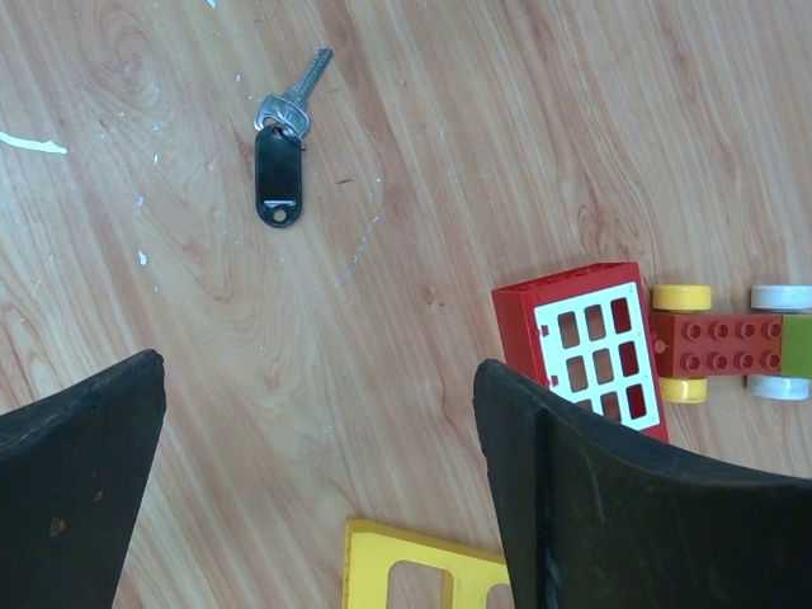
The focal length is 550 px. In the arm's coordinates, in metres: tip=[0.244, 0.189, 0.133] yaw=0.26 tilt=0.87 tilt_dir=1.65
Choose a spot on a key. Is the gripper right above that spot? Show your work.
Key: pixel (283, 108)
Going straight down, the gripper lands at: (279, 332)
Error right in the picture ≈ 0.002 m
Error up in the picture ≈ 0.107 m
Picture right, in the arm's axes = (cos(yaw), sin(yaw)) = (cos(0.26), sin(0.26)) = (0.966, 0.257)
Picture up, in the arm's axes = (-sin(yaw), cos(yaw)) = (-0.257, 0.966)
Move = error right × picture right + error up × picture up = 0.002 × (0.966, 0.257) + 0.107 × (-0.257, 0.966) = (-0.026, 0.104) m
New position = tip + move = (0.244, 0.189) + (-0.026, 0.104) = (0.218, 0.293) m
Length of the move = √((-0.026)² + 0.104²) = 0.107 m
Lined up (within 0.02 m)? 0.107 ≥ 0.02, so no
